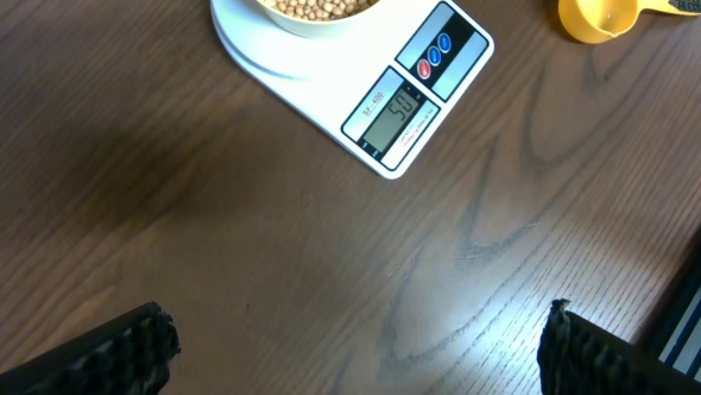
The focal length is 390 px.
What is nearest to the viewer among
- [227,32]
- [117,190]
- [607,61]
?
[227,32]

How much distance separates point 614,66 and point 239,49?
12.90 inches

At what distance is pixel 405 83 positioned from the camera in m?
0.310

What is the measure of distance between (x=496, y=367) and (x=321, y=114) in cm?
24.8

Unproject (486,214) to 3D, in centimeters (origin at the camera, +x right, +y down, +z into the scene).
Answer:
(11.5, 1.5, 32.4)

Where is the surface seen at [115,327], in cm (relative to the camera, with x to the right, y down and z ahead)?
(-4.7, 2.6, 7.8)

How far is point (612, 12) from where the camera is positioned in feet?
1.075

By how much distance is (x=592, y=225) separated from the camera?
1.073 ft

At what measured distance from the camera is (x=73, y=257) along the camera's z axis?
1.003 ft

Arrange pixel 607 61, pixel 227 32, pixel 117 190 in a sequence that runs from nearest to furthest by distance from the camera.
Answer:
pixel 227 32, pixel 117 190, pixel 607 61

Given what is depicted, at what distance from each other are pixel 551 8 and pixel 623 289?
25.7 cm

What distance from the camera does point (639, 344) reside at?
1.052 ft

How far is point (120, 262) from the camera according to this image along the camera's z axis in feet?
1.007

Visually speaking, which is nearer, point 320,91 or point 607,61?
point 320,91

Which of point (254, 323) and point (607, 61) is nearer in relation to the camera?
point (254, 323)

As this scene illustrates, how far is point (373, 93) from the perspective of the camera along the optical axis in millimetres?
306

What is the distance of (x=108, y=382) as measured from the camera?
2.99 inches

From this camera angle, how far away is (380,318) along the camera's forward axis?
1.024 ft

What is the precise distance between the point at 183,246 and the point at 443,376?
0.766 feet

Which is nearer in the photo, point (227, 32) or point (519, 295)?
point (227, 32)

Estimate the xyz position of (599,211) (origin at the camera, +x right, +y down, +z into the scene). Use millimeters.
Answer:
(217, 12, 328)

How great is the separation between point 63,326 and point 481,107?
1.247 feet

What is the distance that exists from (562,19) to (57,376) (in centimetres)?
39.8
